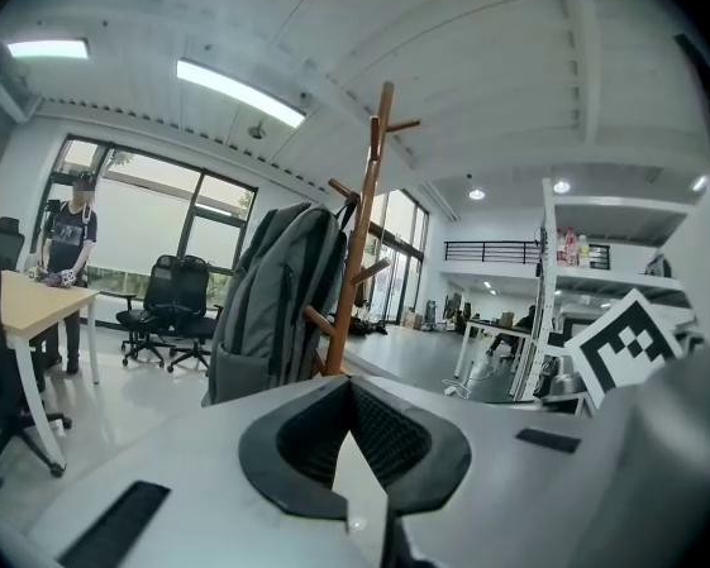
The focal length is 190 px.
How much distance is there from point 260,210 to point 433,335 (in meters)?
4.956

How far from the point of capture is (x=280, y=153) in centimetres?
232.6

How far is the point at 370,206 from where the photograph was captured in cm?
38.1

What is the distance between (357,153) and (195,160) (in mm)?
2406

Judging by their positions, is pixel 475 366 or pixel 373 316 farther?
pixel 373 316

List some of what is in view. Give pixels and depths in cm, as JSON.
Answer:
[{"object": "backpack", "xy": [268, 301], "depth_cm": 23.5}]

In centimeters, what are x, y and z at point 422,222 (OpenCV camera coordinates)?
(229.7, -211.5, 619.6)

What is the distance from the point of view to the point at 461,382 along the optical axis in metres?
1.899

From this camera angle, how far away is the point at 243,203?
107.91 inches

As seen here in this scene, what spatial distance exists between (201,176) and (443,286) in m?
7.391

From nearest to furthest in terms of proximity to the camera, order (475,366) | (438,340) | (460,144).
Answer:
1. (460,144)
2. (475,366)
3. (438,340)

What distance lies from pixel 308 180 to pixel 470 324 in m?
3.275

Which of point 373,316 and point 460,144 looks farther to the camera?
point 373,316

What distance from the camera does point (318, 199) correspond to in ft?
10.792

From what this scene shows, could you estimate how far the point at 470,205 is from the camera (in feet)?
19.495

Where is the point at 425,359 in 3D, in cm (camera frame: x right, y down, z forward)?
(107.6, 114.2, 268.6)

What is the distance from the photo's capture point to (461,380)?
1.971 meters

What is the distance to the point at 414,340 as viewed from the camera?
3959 millimetres
